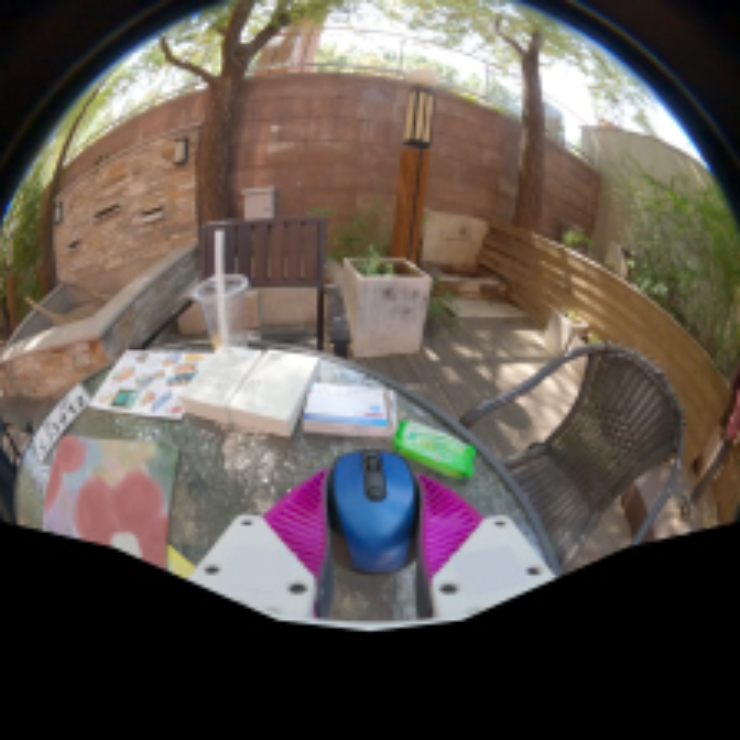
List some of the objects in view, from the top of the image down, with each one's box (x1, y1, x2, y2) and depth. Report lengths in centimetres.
wooden lamp post: [390, 83, 436, 264], 142.4 cm
brown wooden chair: [145, 215, 350, 357], 93.0 cm
white square planter: [344, 258, 433, 357], 161.0 cm
clear plastic cup: [192, 274, 248, 350], 39.2 cm
white square planter: [545, 311, 588, 353], 203.0 cm
open book: [178, 347, 320, 436], 32.0 cm
sticker sheet: [89, 350, 208, 420], 34.2 cm
green tissue packet: [393, 420, 476, 479], 29.0 cm

